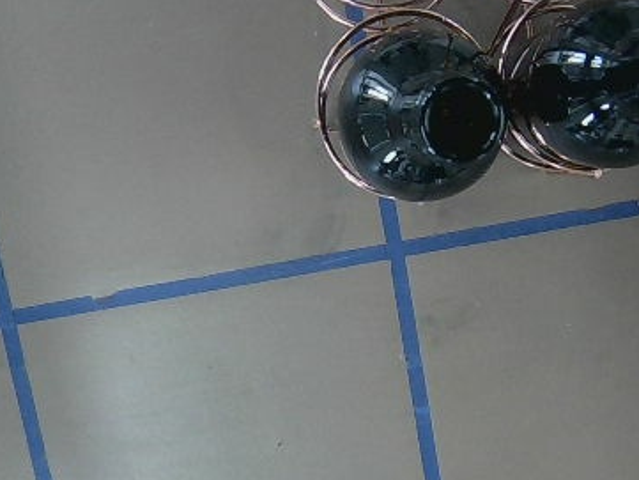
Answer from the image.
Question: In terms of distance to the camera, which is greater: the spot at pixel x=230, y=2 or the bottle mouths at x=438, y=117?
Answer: the spot at pixel x=230, y=2

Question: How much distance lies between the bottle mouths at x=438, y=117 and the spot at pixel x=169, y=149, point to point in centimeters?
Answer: 28.7 centimetres

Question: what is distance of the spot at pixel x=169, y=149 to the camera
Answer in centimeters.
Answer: 50.7 centimetres

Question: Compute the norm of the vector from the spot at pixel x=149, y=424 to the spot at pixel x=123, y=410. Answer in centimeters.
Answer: 1.9 centimetres

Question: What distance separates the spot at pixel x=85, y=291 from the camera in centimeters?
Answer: 51.5 centimetres

